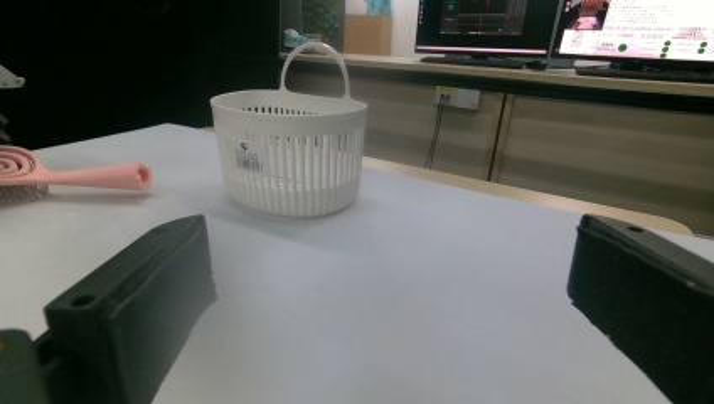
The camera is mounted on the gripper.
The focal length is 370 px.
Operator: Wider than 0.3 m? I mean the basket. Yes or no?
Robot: No
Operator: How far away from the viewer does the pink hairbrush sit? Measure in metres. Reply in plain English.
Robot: Looking through the camera, the pink hairbrush is about 0.367 m away.
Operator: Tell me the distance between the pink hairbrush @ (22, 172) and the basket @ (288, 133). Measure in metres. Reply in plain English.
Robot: The basket @ (288, 133) lies at a distance from the pink hairbrush @ (22, 172) of about 0.286 m.
